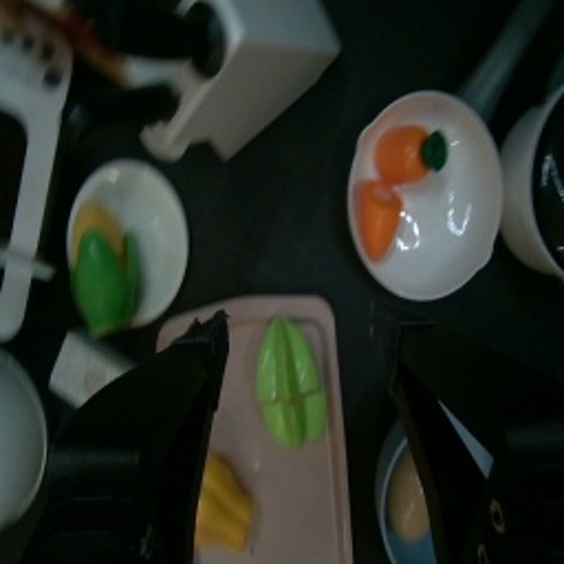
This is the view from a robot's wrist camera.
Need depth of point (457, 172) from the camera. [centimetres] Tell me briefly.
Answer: Somewhere near 29.5 centimeters.
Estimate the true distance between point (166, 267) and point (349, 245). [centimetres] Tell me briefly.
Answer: Approximately 16.4 centimeters.
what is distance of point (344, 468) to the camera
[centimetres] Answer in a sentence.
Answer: Point (344, 468) sits about 31.3 centimeters away.
